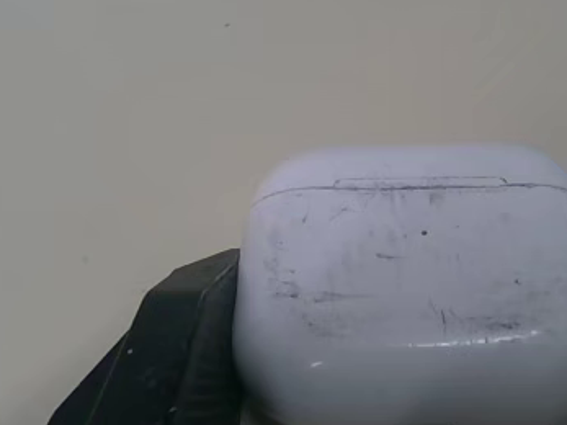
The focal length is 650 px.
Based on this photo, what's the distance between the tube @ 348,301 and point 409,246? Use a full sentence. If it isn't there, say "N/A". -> N/A
